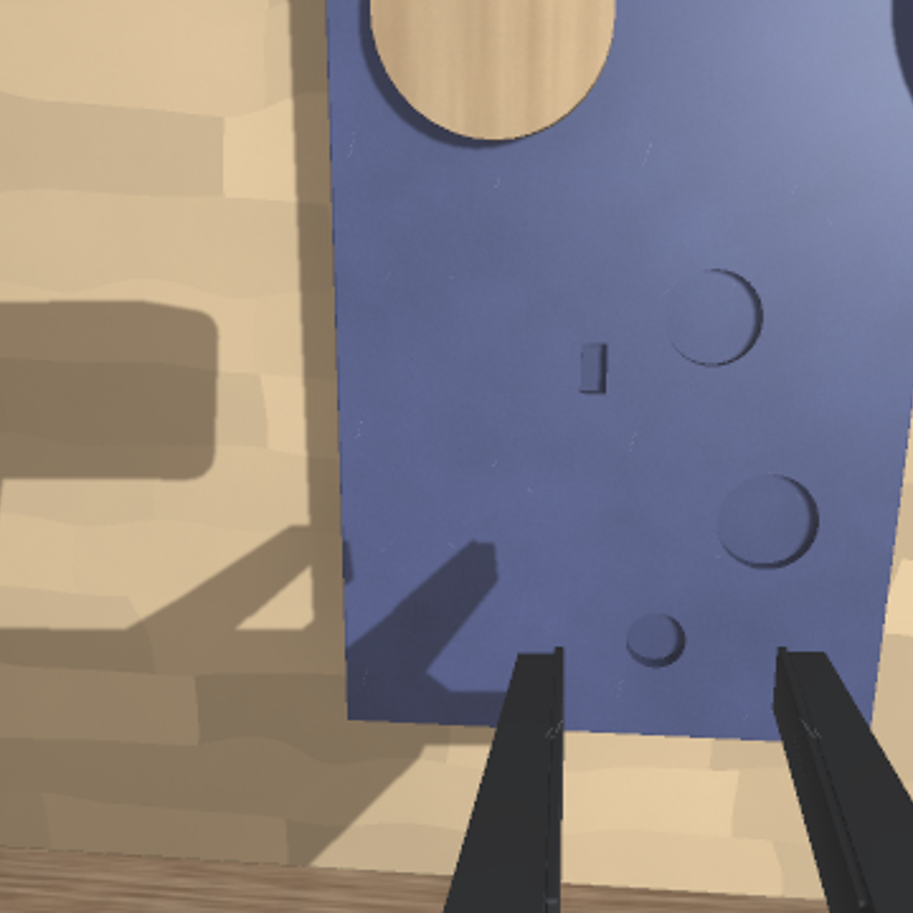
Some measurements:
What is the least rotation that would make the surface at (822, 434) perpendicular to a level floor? About 90°.
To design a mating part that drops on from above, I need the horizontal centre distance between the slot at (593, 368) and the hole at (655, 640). About 66 millimetres.
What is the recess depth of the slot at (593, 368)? About 4 millimetres.
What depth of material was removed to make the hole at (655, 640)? About 5 millimetres.
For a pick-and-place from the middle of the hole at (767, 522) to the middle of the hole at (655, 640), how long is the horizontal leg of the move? About 38 millimetres.
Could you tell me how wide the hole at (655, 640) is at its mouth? About 14 millimetres.
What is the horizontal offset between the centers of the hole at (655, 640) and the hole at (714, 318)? About 76 millimetres.
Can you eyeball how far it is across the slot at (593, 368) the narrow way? About 6 millimetres.
